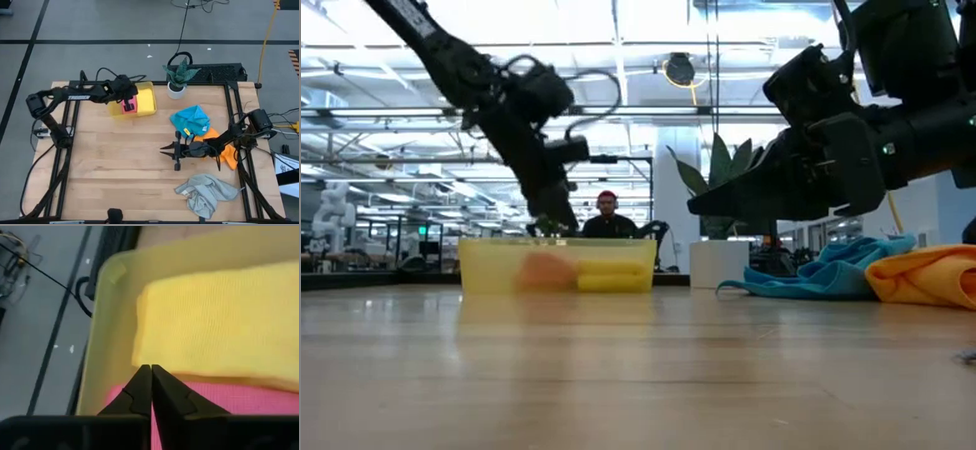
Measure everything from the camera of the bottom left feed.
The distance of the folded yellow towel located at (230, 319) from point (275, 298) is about 0.030 m.
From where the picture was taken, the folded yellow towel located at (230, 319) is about 0.150 m away.
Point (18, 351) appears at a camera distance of 1.676 m.
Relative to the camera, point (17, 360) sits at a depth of 1.646 m.
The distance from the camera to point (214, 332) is 0.152 m.
